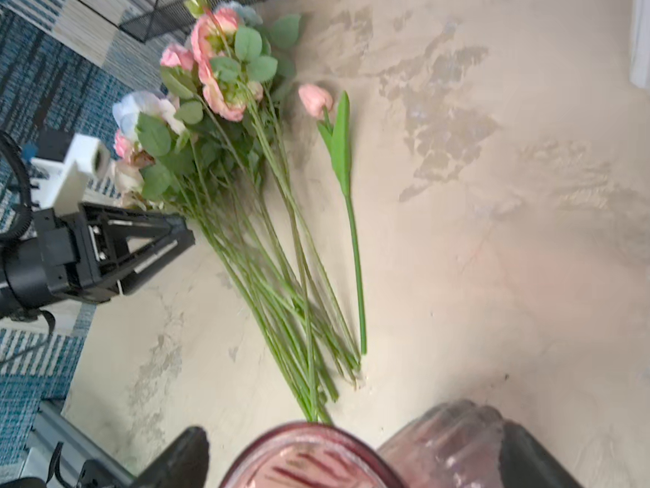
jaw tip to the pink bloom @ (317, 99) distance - 0.438 m.
